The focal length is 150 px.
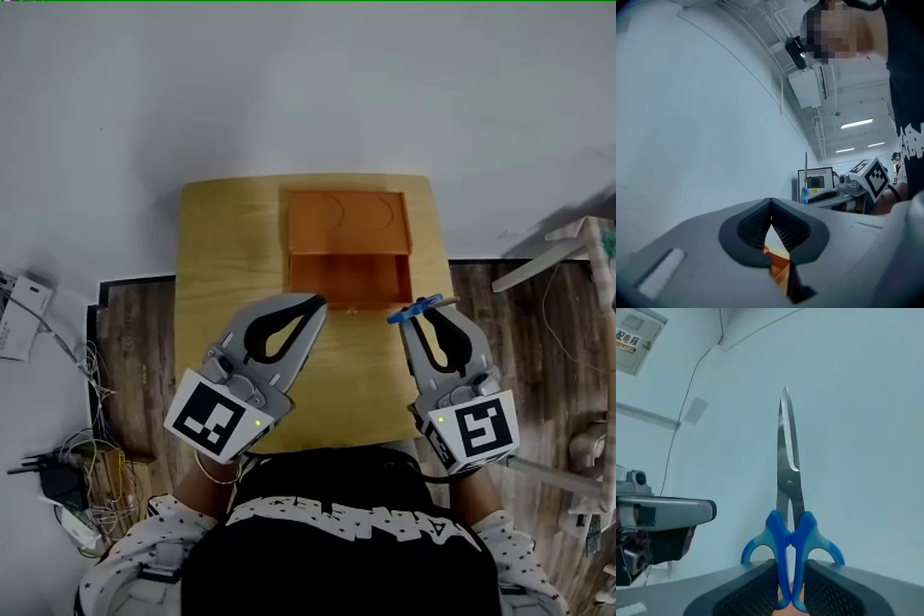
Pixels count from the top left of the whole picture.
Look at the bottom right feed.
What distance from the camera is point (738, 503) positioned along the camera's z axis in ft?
2.229

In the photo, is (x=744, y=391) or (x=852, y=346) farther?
(x=744, y=391)

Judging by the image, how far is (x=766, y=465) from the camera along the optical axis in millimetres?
630

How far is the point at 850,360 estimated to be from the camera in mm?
508

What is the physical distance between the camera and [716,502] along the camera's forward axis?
0.783m

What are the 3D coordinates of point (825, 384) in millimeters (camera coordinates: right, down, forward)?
(203, -304, 552)

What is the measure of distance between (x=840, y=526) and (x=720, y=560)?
631 mm

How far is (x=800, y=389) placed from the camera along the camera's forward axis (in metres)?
0.618

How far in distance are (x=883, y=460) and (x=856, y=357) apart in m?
0.420

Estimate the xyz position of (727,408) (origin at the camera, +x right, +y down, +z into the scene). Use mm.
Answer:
(-253, -320, 908)

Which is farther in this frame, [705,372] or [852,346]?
[705,372]

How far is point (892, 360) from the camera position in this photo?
406 mm

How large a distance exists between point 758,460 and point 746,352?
80.5 cm

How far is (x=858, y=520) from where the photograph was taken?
14.76 inches

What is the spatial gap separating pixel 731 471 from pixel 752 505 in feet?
0.704

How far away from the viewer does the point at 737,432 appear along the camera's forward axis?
79.2cm

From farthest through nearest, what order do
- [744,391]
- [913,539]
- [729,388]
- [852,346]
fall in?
[729,388], [744,391], [852,346], [913,539]
